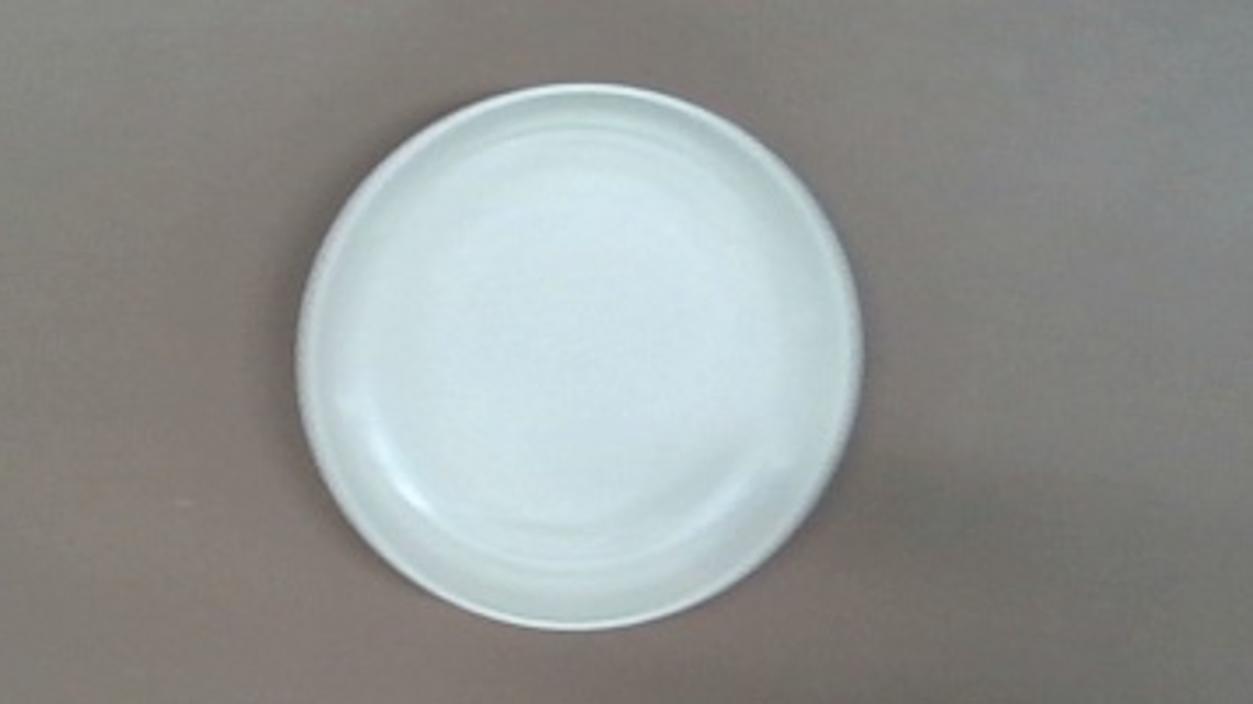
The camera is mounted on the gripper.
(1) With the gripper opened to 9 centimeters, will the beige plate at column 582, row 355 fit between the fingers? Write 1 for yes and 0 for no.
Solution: 0
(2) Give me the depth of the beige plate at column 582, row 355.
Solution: Depth: 50.4 centimeters.
